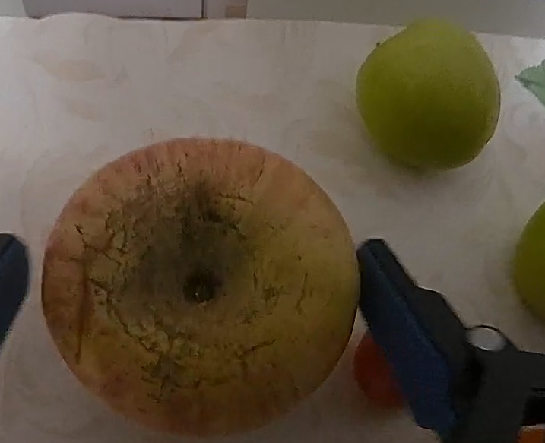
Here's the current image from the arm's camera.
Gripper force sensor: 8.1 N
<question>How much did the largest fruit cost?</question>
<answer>The photo can't tell us what it cost.</answer>
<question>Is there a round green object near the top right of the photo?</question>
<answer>Yes, there is a round green object near the top right.</answer>
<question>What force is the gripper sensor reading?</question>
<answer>The gripper force sensor reads 8.1 N.</answer>
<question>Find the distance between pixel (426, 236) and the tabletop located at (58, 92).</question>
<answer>15.0 centimetres</answer>
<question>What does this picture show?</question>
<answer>It shows a large, reddish-yellow fruit with dark, cracked skin around its center, along with green fruits and a partly hidden red object on a pale surface, with dark gripper parts at the edges.</answer>
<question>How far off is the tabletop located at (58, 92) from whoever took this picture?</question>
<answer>16.4 centimetres</answer>
